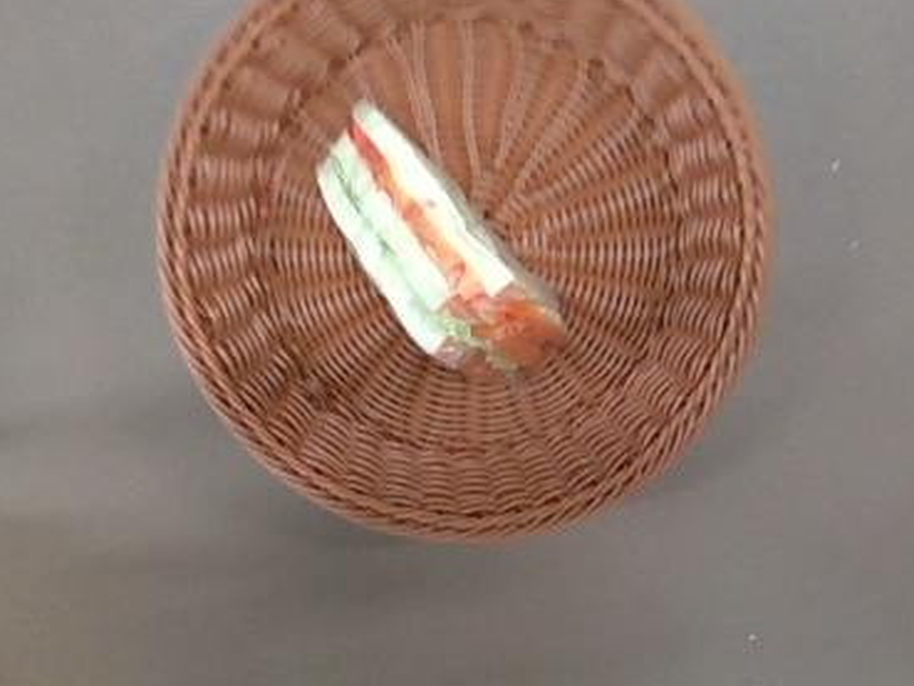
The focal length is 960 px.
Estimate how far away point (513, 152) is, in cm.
48.5
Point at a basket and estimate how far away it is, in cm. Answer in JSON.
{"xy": [268, 357], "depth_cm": 50.9}
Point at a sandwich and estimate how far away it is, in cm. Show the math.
Pixel: (437, 246)
Edges: (381, 294), (472, 214)
Span in the image = √((472 − 381)² + (294 − 214)²) = 121 px
True span ≈ 5.2 cm
Depth = focal length × true span ÷ span in the image = 960 × 5.2 ÷ 121 = 41.3 cm
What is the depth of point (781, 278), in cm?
51.7
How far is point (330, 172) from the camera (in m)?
0.46
